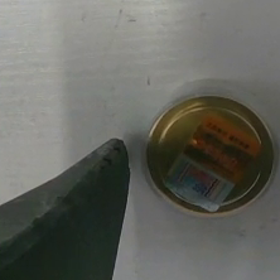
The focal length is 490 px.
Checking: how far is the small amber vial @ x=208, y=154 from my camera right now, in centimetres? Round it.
About 14 centimetres.
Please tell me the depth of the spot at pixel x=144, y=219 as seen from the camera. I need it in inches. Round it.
About 6 inches.
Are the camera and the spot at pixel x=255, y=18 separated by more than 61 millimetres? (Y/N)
Y.
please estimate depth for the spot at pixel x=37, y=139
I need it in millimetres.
About 160 millimetres.
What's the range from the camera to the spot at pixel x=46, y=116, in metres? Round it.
About 0.16 metres.
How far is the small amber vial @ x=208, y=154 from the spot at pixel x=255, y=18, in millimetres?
About 41 millimetres.
